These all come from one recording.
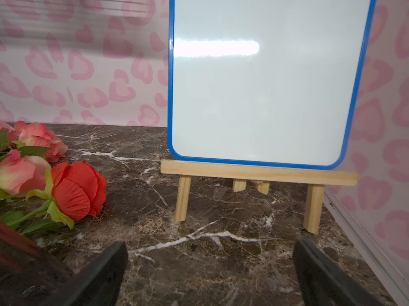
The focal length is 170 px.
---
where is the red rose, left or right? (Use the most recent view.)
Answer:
left
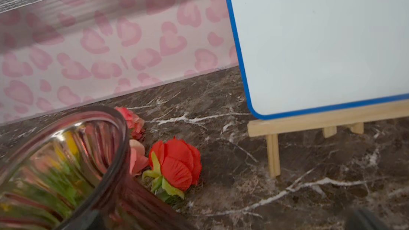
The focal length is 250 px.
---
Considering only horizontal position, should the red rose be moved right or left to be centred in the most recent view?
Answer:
right
